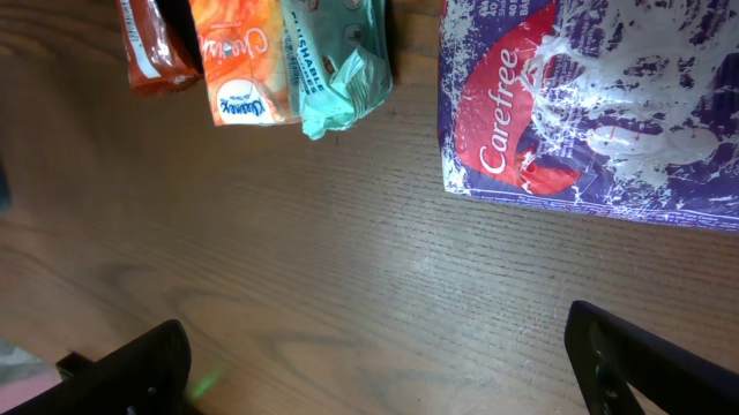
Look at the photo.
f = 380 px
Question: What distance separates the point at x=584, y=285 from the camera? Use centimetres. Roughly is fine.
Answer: I'd estimate 19 centimetres.

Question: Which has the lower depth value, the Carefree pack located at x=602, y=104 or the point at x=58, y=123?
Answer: I'd say the Carefree pack located at x=602, y=104.

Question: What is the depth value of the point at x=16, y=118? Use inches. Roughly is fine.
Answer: Roughly 13 inches.

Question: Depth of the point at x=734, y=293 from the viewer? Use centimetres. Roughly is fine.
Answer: About 16 centimetres from the camera.

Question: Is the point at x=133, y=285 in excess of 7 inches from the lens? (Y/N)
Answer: Y

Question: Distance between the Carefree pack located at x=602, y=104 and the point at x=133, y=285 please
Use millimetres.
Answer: 407 millimetres

